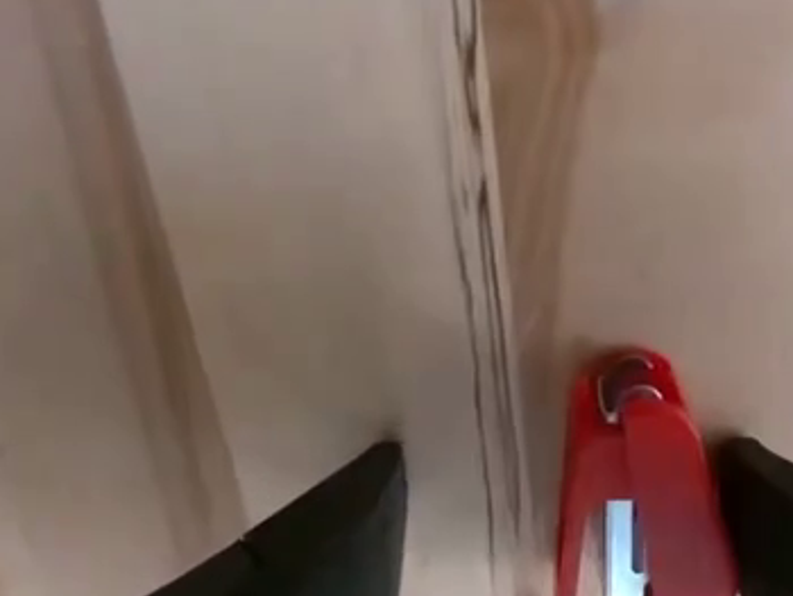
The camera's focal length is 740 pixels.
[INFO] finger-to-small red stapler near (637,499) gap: 1 inch
